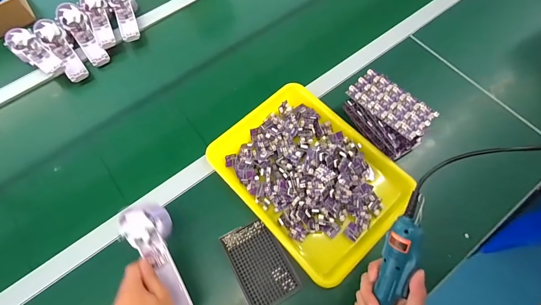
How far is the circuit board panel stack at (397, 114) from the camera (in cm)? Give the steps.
Opposite edges: (347, 89), (420, 140)
Real size ≈ 16.9 cm
Apparent size = √((420 − 347)² + (140 − 89)²) = 89 px
Focal length ≈ 290 px
Depth = focal length × real size / apparent size = 290 × 16.9 / 89 = 55.1 cm
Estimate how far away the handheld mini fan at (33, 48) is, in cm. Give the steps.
Opposite edges: (9, 29), (54, 74)
Real size ≈ 14.6 cm
Apparent size = √((54 − 9)² + (74 − 29)²) = 64 px
Depth = focal length × real size / apparent size = 290 × 14.6 / 64 = 66.2 cm
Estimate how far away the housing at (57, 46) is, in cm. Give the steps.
Opposite edges: (38, 19), (85, 79)
Real size ≈ 17.9 cm
Apparent size = √((85 − 38)² + (79 − 19)²) = 76 px
Depth = focal length × real size / apparent size = 290 × 17.9 / 76 = 68.3 cm
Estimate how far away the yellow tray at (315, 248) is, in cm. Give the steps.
Opposite edges: (253, 109), (373, 246)
Real size ≈ 34.8 cm
Apparent size = √((373 − 253)² + (246 − 109)²) = 182 px
Depth = focal length × real size / apparent size = 290 × 34.8 / 182 = 55.5 cm
